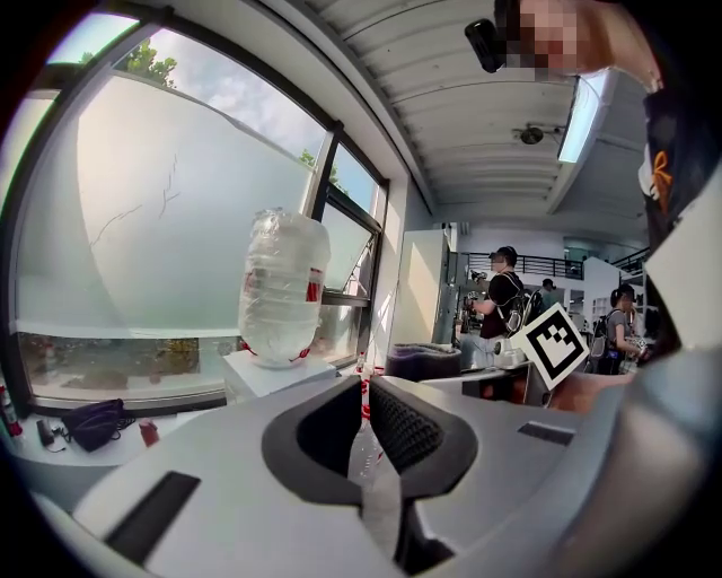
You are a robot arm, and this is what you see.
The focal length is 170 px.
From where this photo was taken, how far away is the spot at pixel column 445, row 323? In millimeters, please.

Depth: 1805 mm.

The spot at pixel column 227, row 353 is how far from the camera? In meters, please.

Approximately 0.849 m.

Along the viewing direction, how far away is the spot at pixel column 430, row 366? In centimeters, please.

18.0 cm, roughly.

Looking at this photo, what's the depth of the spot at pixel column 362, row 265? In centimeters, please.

Estimated at 187.6 cm.

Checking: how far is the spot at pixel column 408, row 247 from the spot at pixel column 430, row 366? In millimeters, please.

Approximately 1622 mm.

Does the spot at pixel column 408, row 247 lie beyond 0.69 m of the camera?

Yes.

